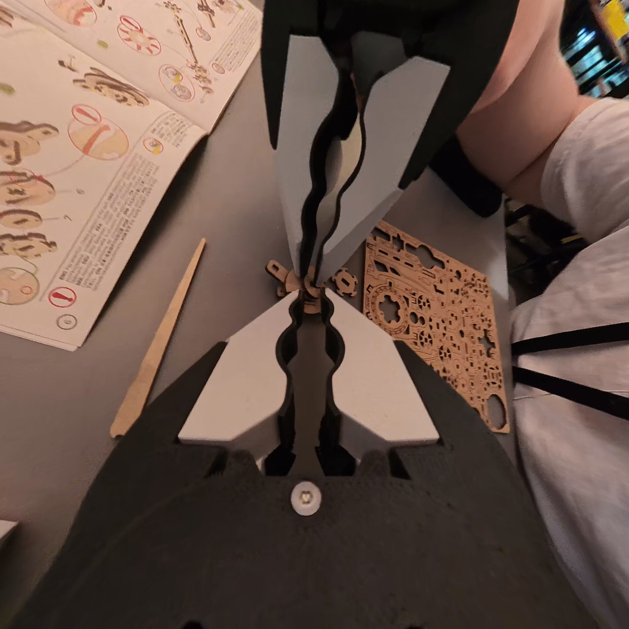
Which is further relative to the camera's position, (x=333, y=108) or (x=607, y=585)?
(x=607, y=585)

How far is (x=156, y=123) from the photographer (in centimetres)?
13.9

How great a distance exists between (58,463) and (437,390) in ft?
0.46

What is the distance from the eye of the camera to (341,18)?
98 millimetres

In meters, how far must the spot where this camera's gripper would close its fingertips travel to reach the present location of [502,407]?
0.23

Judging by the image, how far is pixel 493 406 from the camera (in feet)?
0.82

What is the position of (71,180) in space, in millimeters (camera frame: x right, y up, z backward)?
(-107, 59, -116)

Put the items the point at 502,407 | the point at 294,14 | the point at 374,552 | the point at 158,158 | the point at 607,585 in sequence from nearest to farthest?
the point at 374,552, the point at 294,14, the point at 158,158, the point at 607,585, the point at 502,407

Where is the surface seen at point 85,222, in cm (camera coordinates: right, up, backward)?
(-10.2, 4.1, -11.7)

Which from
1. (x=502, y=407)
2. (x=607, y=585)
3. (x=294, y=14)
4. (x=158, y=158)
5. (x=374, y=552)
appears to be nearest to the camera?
(x=374, y=552)

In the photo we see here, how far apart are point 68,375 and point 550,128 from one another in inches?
17.29

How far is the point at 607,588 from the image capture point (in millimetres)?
179

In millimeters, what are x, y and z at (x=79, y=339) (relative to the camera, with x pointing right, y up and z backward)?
(-101, -11, -113)

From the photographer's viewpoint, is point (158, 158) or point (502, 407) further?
point (502, 407)

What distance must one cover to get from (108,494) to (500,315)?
0.35 meters

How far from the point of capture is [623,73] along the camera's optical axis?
9.442ft

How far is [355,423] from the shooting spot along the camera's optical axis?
0.07m

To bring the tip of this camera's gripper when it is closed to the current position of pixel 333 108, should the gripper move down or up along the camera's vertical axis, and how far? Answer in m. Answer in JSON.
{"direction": "up", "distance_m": 0.071}

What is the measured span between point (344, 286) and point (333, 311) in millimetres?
83

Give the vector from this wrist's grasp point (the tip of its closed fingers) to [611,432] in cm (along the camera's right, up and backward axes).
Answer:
(22.4, -10.3, -4.6)

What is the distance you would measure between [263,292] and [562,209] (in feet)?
1.19

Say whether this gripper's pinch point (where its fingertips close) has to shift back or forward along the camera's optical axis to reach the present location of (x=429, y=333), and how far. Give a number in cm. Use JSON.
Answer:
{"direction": "forward", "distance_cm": 7.3}

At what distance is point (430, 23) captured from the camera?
0.09m

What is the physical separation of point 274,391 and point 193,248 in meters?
0.11

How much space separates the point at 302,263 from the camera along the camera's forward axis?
0.15 m

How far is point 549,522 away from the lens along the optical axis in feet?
0.71
